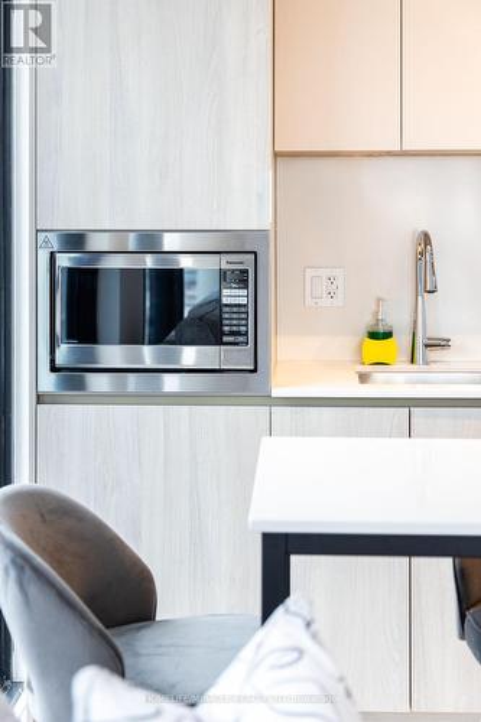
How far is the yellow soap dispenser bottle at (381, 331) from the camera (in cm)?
324.0
